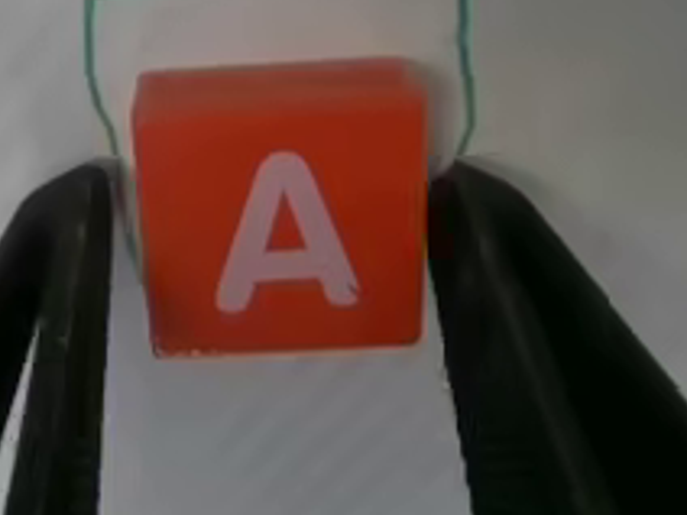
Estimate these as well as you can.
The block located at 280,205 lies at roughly 4 in from the camera.
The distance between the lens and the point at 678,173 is 5 in.
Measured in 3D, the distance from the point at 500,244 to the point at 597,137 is 1 in.
